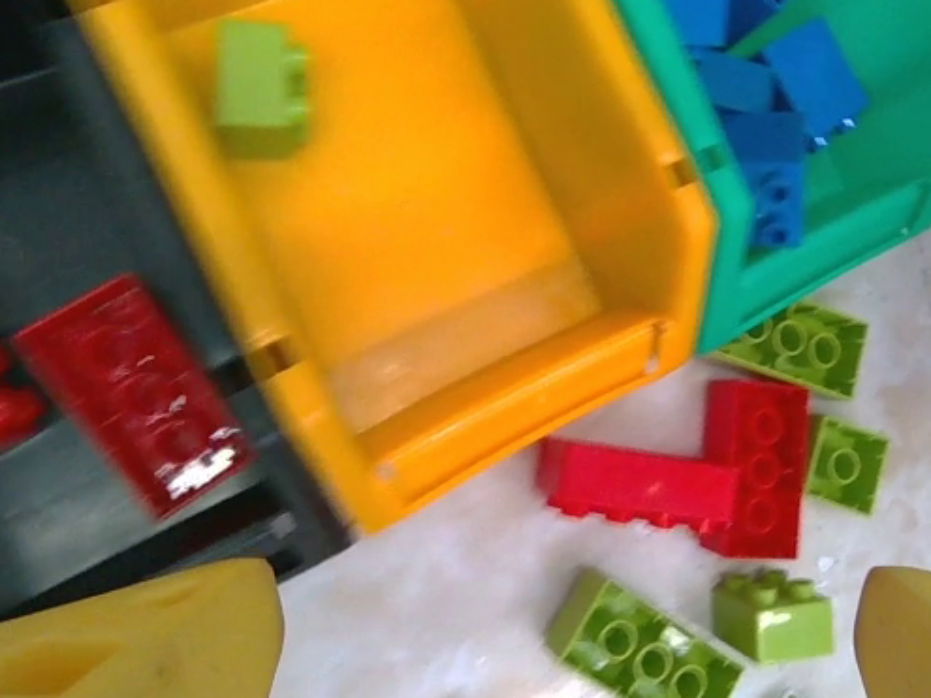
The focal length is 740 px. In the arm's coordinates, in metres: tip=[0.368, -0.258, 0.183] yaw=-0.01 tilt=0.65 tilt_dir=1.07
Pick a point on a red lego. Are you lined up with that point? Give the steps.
Red lego: pixel (110, 358)
Spot straight below the gripper: (417, 496)
Gap right in the picture ≈ -0.083 m
Gap up in the picture ≈ 0.038 m
Picture right, in the arm's axes = (cos(yaw), sin(yaw)) = (cos(-0.01), sin(-0.01)) = (1.000, -0.010)
Picture up, in the arm's axes = (-sin(yaw), cos(yaw)) = (0.010, 1.000)
Move = gap right × picture right + gap up × picture up = -0.083 × (1.000, -0.010) + 0.038 × (0.010, 1.000) = (-0.083, 0.039) m
Goal = tip + move = (0.368, -0.258) + (-0.083, 0.039) = (0.285, -0.219) m
Distance to move = √((-0.083)² + 0.039²) = 0.092 m
Lined up (within 0.02 m)? 0.092 ≥ 0.02, so no
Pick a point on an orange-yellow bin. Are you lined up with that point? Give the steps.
Orange-yellow bin: pixel (473, 264)
Spot straight below the gripper: (417, 496)
Gap right in the picture ≈ 0.022 m
Gap up in the picture ≈ 0.075 m
Picture right, in the arm's axes = (cos(yaw), sin(yaw)) = (cos(-0.01), sin(-0.01)) = (1.000, -0.010)
Picture up, in the arm's axes = (-sin(yaw), cos(yaw)) = (0.010, 1.000)
Move = gap right × picture right + gap up × picture up = 0.022 × (1.000, -0.010) + 0.075 × (0.010, 1.000) = (0.023, 0.075) m
Goal = tip + move = (0.368, -0.258) + (0.023, 0.075) = (0.391, -0.183) m
Distance to move = √(0.023² + 0.075²) = 0.078 m
Lined up (within 0.02 m)? 0.078 ≥ 0.02, so no
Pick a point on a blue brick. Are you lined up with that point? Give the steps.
Blue brick: pixel (820, 85)
Spot straight below the gripper: (417, 496)
Gap right in the picture ≈ 0.143 m
Gap up in the picture ≈ 0.145 m
Picture right, in the arm's axes = (cos(yaw), sin(yaw)) = (cos(-0.01), sin(-0.01)) = (1.000, -0.010)
Picture up, in the arm's axes = (-sin(yaw), cos(yaw)) = (0.010, 1.000)
Move = gap right × picture right + gap up × picture up = 0.143 × (1.000, -0.010) + 0.145 × (0.010, 1.000) = (0.144, 0.144) m
Goal = tip + move = (0.368, -0.258) + (0.144, 0.144) = (0.512, -0.114) m
Distance to move = √(0.144² + 0.144²) = 0.204 m
Lined up (within 0.02 m)? 0.204 ≥ 0.02, so no
